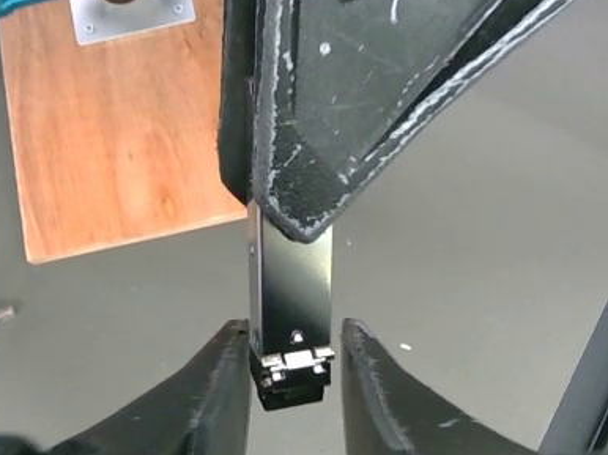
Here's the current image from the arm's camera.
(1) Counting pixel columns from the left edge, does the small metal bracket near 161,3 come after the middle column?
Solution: no
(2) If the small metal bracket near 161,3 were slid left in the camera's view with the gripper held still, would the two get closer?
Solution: no
